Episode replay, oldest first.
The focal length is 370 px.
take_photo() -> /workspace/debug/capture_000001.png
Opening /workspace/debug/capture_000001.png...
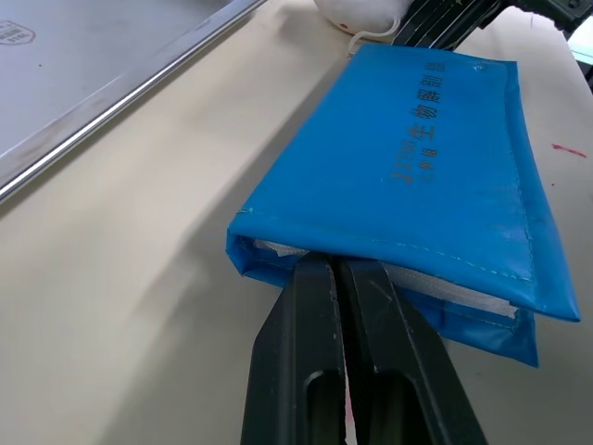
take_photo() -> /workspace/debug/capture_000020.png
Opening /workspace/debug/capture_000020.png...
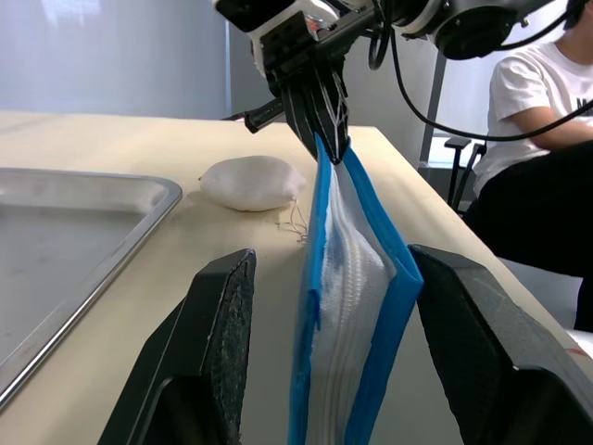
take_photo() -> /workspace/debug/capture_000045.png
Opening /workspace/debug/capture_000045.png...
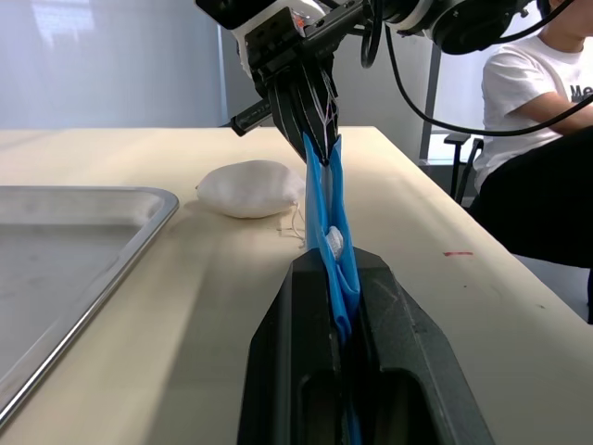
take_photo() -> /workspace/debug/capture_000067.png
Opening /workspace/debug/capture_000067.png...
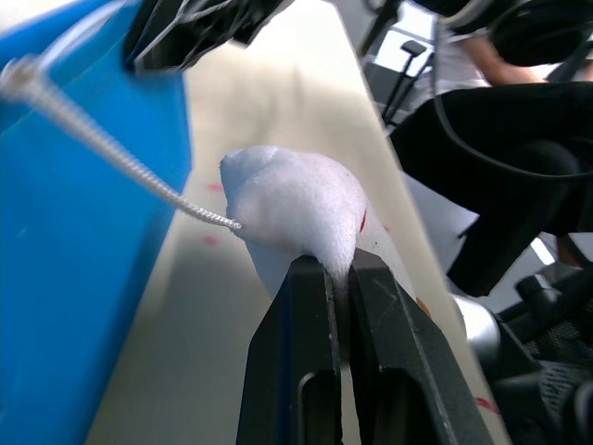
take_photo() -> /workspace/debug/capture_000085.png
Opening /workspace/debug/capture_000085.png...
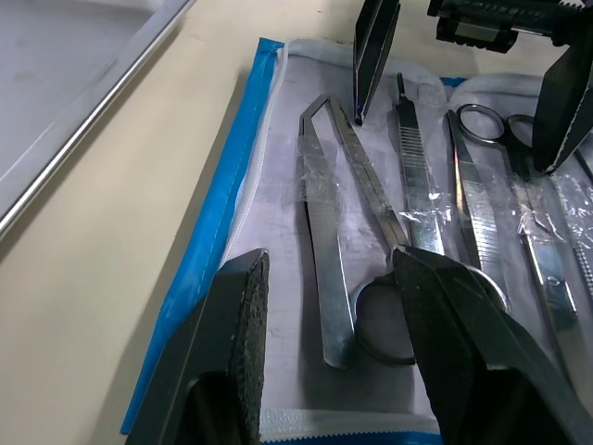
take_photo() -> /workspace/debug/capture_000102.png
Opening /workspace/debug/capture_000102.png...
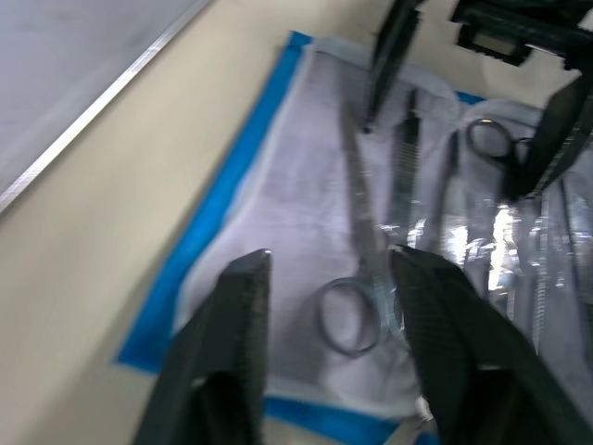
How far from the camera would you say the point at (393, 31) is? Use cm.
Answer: 14.8 centimetres
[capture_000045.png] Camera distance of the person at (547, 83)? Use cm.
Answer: 96.5 centimetres
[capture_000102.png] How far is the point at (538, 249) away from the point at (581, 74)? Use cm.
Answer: 7.4 centimetres
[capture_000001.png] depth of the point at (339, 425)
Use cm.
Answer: 5.6 centimetres
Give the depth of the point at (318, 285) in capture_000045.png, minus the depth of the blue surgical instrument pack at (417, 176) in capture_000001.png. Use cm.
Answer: -4.2 centimetres
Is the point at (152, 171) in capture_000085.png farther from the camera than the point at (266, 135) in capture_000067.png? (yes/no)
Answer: no
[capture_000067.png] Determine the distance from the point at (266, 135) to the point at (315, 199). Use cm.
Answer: 16.0 centimetres
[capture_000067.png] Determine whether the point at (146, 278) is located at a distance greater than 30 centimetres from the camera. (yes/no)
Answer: no
